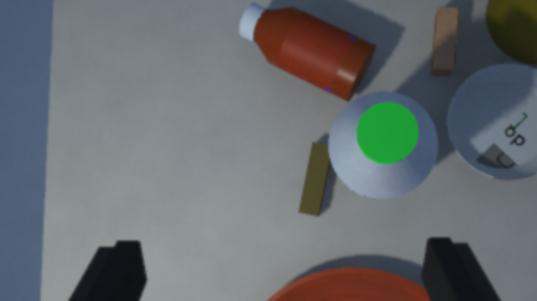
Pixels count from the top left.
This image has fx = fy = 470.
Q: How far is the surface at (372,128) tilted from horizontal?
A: Approximately 0 degrees
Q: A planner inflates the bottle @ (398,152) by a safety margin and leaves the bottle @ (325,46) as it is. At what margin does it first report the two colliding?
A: Approximately 2.1 centimeters
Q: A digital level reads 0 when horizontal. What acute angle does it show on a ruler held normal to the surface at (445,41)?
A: Approximately 88 degrees
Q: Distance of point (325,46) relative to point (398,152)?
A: Approximately 16.7 centimeters
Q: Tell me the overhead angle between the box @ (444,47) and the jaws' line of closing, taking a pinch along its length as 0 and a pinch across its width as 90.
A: Approximately 84 degrees
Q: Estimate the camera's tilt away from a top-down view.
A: Approximately 13 degrees
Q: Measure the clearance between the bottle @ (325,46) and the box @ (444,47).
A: Approximately 4.8 centimeters
